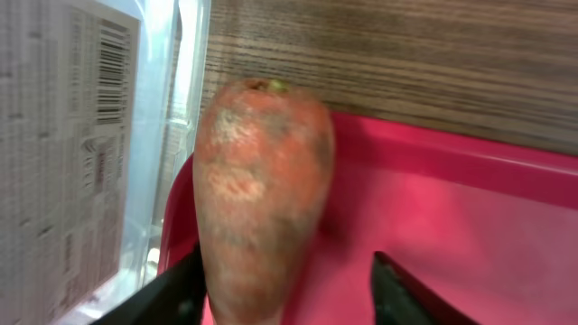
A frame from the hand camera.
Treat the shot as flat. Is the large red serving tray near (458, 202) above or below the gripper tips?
The large red serving tray near (458, 202) appears above the gripper tips in the shot.
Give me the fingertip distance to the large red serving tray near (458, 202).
6 cm from the fingertips.
